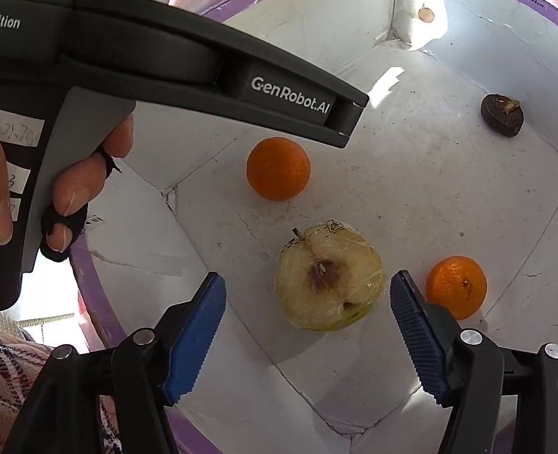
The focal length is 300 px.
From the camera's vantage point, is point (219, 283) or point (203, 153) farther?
point (203, 153)

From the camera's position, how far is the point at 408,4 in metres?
0.21

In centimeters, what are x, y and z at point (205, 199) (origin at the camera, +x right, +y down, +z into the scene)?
(-6.1, -2.2, 24.2)

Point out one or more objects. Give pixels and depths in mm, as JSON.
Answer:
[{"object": "wrapped half apple", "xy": [327, 276], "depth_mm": 166}, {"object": "dark round fruit", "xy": [501, 115], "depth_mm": 186}]

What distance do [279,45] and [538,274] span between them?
0.27 meters

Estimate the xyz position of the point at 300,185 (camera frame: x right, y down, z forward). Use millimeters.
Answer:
(14, -28, 202)

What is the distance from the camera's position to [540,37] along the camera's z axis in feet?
0.43

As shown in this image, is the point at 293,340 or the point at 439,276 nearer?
the point at 439,276

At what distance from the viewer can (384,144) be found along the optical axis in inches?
8.85

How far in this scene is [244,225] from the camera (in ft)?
0.74

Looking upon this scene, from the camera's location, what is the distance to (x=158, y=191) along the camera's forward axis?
0.796 ft

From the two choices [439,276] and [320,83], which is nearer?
[320,83]

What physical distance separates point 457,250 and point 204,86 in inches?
7.54

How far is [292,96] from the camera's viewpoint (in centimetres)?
7.6

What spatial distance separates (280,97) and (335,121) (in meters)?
0.02

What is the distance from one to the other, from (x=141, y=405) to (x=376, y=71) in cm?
30.3

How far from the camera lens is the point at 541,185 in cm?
17.7

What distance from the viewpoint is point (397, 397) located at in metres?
0.16
